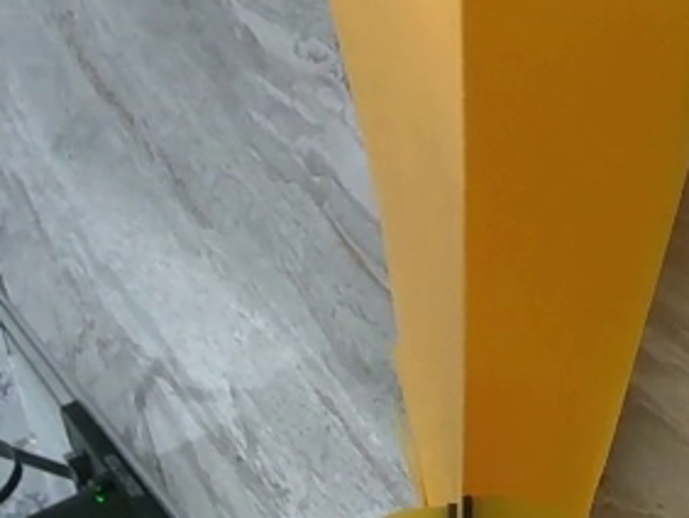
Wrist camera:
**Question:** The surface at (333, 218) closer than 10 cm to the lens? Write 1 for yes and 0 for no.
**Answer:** 0

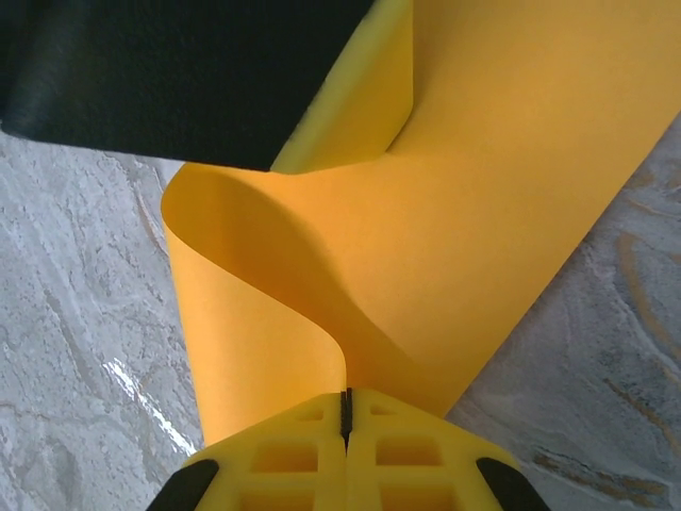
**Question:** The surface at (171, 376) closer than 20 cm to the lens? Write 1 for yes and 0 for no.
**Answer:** 1

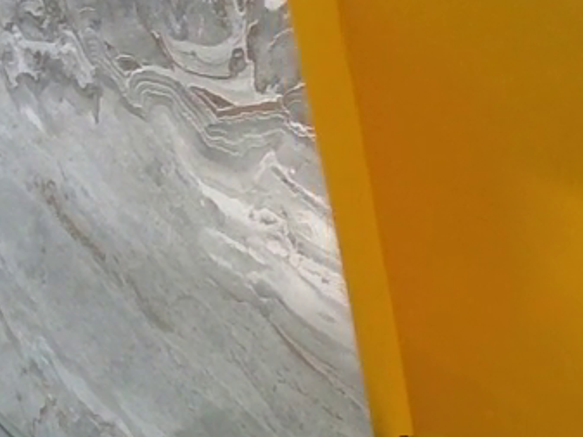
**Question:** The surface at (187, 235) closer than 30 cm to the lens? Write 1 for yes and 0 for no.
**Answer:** 1

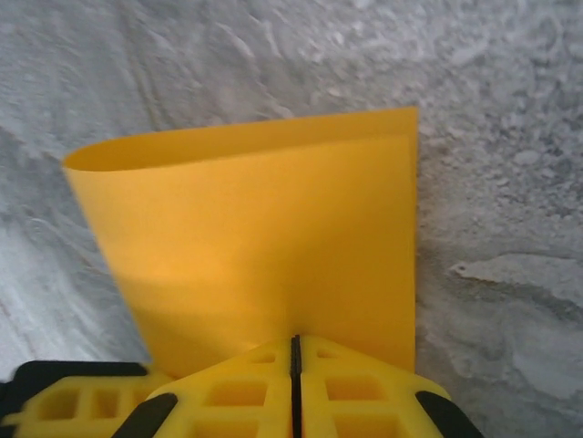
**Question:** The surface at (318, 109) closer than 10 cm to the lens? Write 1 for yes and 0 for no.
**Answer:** 1

